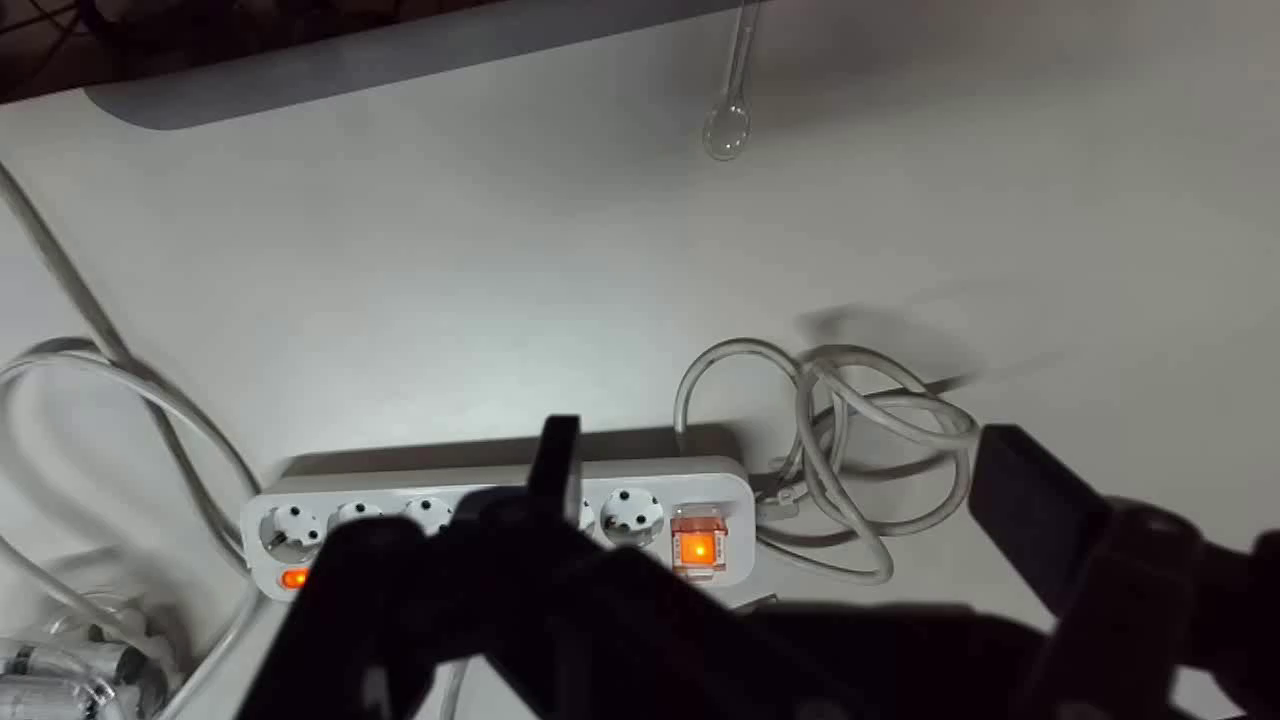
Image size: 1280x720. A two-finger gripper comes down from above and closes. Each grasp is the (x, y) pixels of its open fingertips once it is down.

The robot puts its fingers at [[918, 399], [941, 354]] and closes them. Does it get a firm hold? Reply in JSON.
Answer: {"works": false, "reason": "misses"}

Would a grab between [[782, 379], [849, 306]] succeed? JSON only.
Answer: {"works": false, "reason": "misses"}

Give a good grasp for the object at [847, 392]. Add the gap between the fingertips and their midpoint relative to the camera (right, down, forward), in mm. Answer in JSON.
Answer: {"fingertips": [[862, 432], [888, 390]], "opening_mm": 30, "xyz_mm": [139, 29, 440]}

